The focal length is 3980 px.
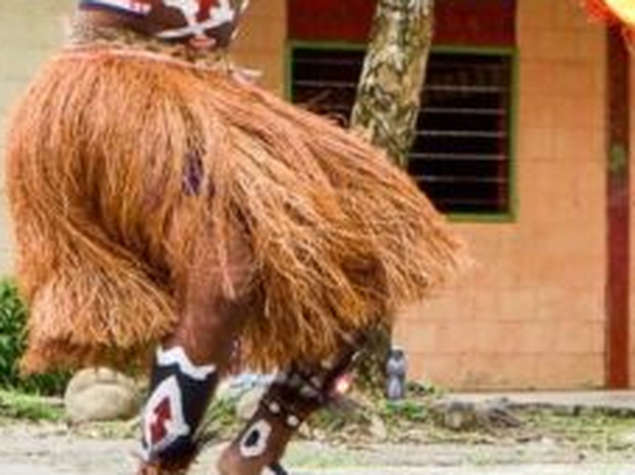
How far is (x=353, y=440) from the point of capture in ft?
54.2

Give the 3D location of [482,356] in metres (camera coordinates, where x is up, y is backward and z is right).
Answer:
(-0.67, -22.54, 0.93)

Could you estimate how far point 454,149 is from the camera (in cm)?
2253

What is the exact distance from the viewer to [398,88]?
54.2 feet

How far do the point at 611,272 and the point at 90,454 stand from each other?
745 cm

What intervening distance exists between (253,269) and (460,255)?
51cm

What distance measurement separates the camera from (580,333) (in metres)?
23.0

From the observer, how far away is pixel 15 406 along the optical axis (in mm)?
18375

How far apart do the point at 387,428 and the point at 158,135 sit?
8.97 meters

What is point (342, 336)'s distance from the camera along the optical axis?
8.20 m

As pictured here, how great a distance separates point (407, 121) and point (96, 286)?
8530 mm

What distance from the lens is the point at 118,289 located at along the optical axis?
8.14m

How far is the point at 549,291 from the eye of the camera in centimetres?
2285

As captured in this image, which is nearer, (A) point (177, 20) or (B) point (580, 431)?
(A) point (177, 20)

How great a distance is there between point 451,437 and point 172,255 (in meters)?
9.09

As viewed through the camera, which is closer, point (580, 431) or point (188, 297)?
point (188, 297)

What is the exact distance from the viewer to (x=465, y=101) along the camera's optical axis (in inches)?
887

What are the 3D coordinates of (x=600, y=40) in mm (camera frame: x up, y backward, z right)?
(1136, -22913, 1627)

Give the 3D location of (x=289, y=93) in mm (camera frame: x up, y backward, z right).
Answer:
(788, -21786, -153)

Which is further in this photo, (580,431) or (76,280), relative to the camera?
(580,431)

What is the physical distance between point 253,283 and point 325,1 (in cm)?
1400
